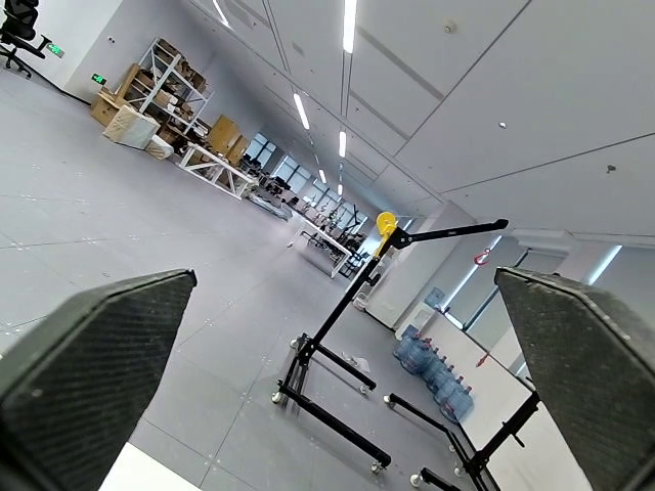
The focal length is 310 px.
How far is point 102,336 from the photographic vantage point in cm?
6.2

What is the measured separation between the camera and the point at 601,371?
0.194 ft

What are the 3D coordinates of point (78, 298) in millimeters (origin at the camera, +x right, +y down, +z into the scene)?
(-53, 8, 63)

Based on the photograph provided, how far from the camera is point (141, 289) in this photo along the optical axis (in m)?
0.074

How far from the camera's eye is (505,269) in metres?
0.095

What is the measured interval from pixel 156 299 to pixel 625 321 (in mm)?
103

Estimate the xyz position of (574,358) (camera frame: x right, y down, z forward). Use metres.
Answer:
(0.050, 0.021, 0.066)

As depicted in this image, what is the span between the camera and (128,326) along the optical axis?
0.069m

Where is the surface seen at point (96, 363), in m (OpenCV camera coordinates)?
(-0.047, 0.020, 0.060)

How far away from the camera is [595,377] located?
6.1cm

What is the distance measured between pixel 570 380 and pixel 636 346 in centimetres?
1.9

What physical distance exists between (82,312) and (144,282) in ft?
0.056

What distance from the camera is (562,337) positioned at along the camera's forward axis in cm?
6.9

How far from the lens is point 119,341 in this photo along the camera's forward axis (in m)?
0.067

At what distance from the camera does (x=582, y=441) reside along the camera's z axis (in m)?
0.065
